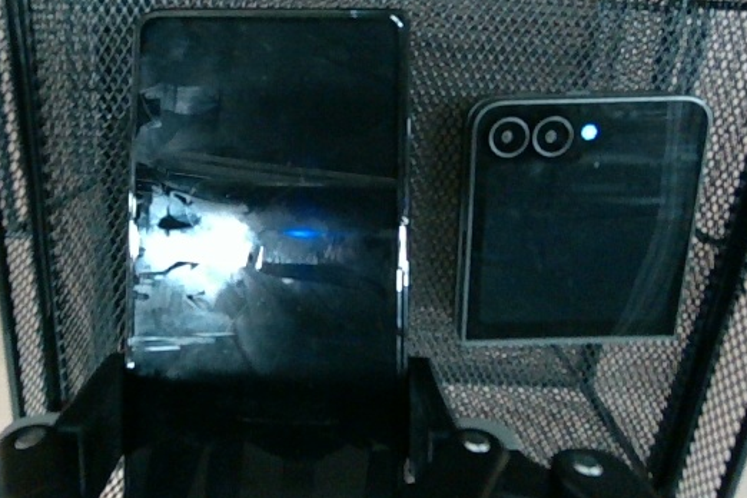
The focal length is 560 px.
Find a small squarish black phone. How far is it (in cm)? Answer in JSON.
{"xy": [581, 219], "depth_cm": 17.3}
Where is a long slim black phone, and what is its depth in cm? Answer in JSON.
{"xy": [265, 191], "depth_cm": 14.7}
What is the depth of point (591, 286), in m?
0.179
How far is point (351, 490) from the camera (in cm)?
14.2
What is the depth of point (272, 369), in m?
0.144
